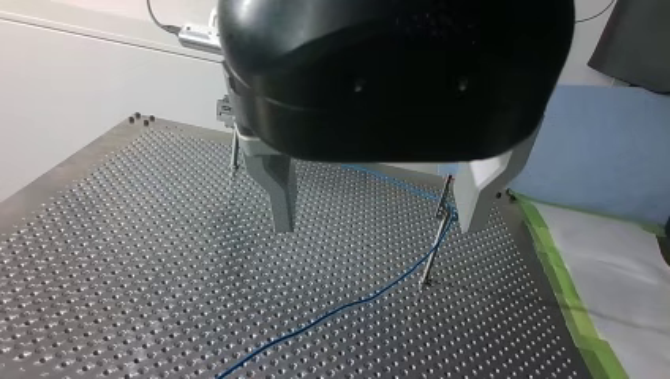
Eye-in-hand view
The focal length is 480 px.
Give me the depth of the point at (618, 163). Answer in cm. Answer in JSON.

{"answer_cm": 119.7}

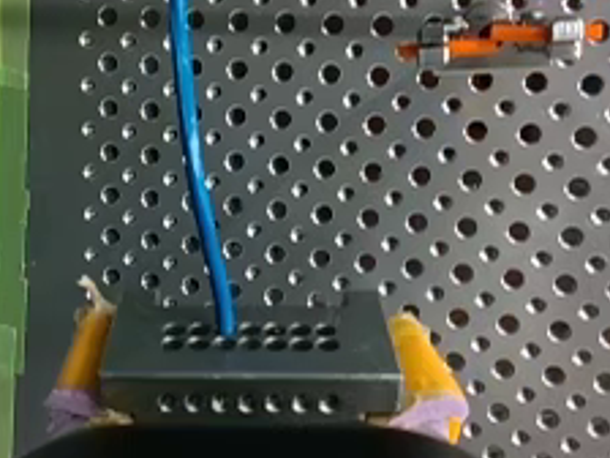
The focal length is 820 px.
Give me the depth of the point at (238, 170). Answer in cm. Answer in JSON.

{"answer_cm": 35.9}

